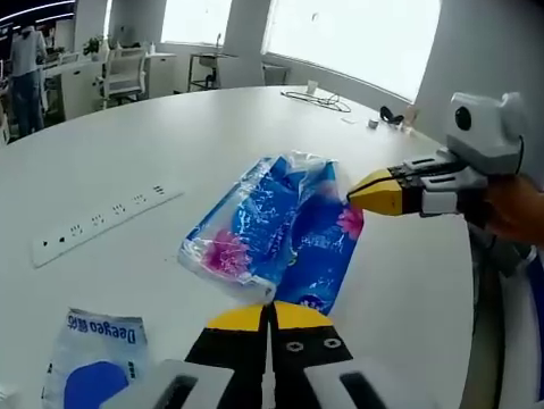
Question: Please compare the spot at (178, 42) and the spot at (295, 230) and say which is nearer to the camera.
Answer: Comparing how far the spot at (178, 42) and the spot at (295, 230) are from the camera, the nearer is the spot at (295, 230).

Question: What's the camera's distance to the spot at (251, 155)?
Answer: The camera is separated from the spot at (251, 155) by 0.56 m.

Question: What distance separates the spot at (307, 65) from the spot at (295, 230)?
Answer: The straight-line distance between the spot at (307, 65) and the spot at (295, 230) is 2.48 m.

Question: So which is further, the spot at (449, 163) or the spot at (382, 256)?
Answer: Between the spot at (449, 163) and the spot at (382, 256), the greater distance from the camera belongs to the spot at (382, 256).

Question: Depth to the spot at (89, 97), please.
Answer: The range from the camera to the spot at (89, 97) is 1.98 m.

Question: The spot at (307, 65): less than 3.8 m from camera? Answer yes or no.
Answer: yes

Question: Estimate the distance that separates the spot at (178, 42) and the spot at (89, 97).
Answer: Measured point to point, the spot at (178, 42) and the spot at (89, 97) are 1.85 m apart.

